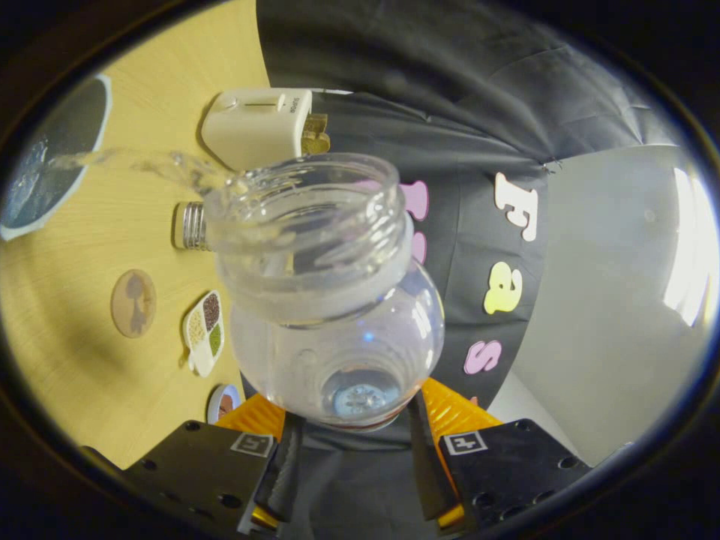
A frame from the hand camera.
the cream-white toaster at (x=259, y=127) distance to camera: 279 millimetres.
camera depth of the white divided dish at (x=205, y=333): 356 millimetres.
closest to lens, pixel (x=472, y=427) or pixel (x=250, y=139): Pixel (x=472, y=427).
